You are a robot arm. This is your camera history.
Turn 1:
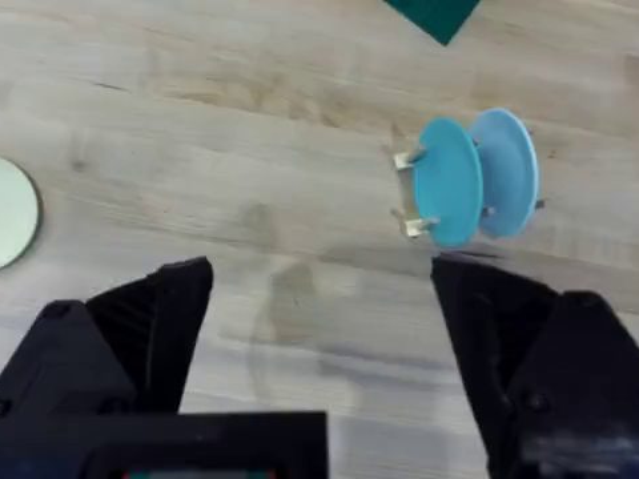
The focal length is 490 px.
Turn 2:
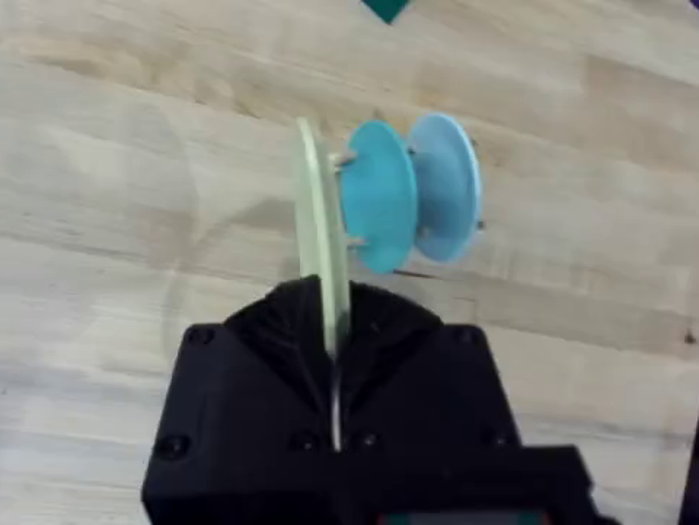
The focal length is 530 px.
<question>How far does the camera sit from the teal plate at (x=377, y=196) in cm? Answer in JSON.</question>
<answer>{"value_cm": 40.0}</answer>
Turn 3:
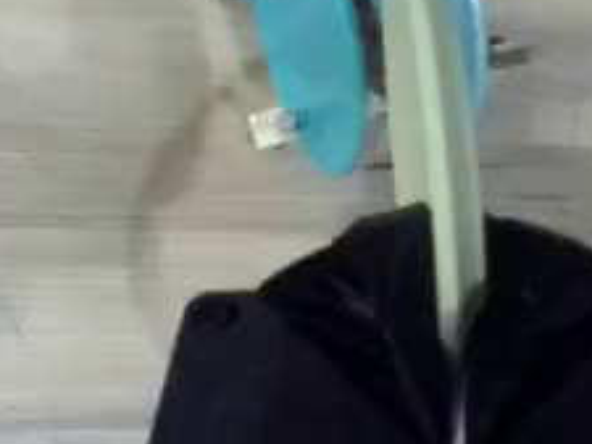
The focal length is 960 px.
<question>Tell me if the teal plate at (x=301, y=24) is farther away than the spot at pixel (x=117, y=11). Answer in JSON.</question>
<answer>{"value": false}</answer>
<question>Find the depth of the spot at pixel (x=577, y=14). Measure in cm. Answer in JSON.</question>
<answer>{"value_cm": 44.1}</answer>
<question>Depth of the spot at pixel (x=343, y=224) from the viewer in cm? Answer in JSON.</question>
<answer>{"value_cm": 44.2}</answer>
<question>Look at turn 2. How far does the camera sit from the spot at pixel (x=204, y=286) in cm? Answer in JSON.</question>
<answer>{"value_cm": 43.5}</answer>
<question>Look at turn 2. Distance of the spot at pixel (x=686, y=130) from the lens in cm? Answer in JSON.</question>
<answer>{"value_cm": 54.2}</answer>
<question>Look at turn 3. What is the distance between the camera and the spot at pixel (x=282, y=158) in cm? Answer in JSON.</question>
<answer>{"value_cm": 43.8}</answer>
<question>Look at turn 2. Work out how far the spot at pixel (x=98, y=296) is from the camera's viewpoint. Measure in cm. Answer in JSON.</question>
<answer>{"value_cm": 41.6}</answer>
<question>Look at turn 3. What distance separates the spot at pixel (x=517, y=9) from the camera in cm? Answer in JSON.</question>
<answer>{"value_cm": 43.9}</answer>
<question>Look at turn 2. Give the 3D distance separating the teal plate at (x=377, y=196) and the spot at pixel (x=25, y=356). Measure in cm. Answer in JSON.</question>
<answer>{"value_cm": 29.9}</answer>
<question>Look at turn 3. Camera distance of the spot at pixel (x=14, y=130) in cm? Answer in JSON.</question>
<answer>{"value_cm": 42.9}</answer>
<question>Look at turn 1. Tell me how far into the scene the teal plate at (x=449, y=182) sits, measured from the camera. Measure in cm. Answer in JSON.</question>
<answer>{"value_cm": 42.7}</answer>
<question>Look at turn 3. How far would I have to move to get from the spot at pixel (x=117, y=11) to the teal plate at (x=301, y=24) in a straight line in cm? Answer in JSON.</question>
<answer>{"value_cm": 9.7}</answer>
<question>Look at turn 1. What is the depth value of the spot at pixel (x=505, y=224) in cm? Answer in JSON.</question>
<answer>{"value_cm": 43.2}</answer>
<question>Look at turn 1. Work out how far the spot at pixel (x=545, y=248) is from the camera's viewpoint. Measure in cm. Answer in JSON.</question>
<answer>{"value_cm": 50.0}</answer>
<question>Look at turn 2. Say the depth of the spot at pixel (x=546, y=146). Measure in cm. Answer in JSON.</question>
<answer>{"value_cm": 50.6}</answer>
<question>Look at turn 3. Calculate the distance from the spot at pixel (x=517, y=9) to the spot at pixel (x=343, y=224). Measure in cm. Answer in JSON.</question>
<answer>{"value_cm": 13.0}</answer>
